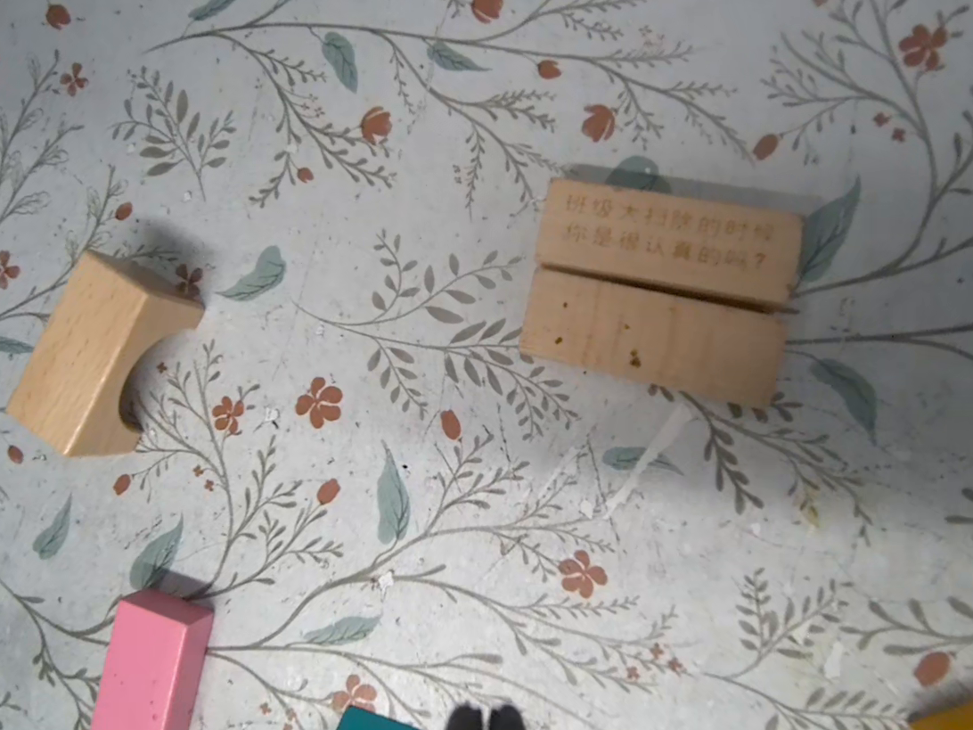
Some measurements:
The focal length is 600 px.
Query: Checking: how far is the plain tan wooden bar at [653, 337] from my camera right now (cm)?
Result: 17.8 cm
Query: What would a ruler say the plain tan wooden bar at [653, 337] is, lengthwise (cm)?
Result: 7.5 cm
